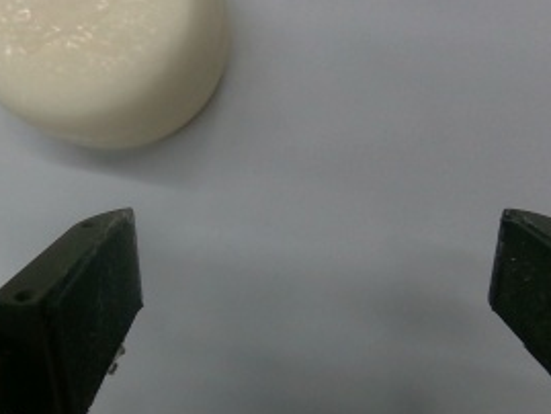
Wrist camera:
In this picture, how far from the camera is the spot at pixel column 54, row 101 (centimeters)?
about 10.0 cm
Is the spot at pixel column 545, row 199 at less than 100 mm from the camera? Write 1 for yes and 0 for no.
0
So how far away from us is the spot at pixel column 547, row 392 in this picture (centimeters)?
about 12.1 cm
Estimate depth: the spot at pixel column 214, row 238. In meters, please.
about 0.130 m
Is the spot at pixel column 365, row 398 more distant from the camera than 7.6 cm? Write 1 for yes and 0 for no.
1
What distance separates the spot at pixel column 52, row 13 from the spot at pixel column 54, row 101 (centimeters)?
about 2.0 cm
